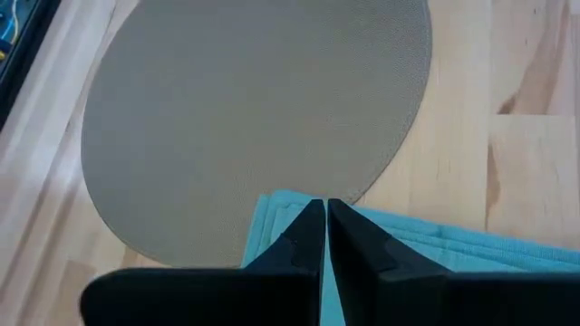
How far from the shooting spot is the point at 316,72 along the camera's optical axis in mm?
251

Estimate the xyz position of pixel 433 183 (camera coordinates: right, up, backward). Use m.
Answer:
(0.089, -0.011, -0.185)

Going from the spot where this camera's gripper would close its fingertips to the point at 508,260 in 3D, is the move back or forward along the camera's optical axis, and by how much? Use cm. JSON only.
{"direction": "forward", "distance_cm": 4.1}

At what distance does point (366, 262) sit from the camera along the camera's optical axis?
0.062 metres

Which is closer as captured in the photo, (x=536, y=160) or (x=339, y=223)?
(x=339, y=223)

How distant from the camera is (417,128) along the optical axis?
0.200 meters

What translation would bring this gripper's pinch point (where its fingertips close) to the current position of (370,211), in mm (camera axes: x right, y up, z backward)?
(39, -10, -76)

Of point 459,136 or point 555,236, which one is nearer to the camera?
point 555,236

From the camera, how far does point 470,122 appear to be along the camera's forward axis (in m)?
0.188

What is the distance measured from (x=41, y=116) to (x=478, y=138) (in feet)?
1.631

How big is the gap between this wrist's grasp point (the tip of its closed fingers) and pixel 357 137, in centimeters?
11.8

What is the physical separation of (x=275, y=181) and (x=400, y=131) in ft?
0.322

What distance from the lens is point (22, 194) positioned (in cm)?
34.9

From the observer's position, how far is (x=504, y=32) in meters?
0.199

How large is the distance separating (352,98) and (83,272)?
296mm

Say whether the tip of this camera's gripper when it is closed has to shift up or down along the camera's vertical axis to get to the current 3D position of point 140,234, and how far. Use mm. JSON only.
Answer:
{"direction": "down", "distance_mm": 45}

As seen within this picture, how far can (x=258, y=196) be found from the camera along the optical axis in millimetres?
233

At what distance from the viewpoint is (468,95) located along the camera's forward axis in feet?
0.636

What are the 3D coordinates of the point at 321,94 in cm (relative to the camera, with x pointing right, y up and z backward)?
(2.4, 5.9, -24.0)

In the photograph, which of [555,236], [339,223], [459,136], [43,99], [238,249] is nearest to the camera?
[339,223]

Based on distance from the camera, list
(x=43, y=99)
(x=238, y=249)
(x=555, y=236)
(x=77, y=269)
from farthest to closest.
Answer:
(x=43, y=99)
(x=77, y=269)
(x=238, y=249)
(x=555, y=236)

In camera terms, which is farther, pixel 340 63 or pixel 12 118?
pixel 12 118

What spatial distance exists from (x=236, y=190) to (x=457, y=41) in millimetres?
202

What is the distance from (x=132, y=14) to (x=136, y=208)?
0.266 metres

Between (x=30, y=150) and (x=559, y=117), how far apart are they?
1.747ft

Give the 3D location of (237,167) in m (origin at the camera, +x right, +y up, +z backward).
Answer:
(-0.047, -0.002, -0.251)

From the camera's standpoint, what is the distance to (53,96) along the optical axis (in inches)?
15.31
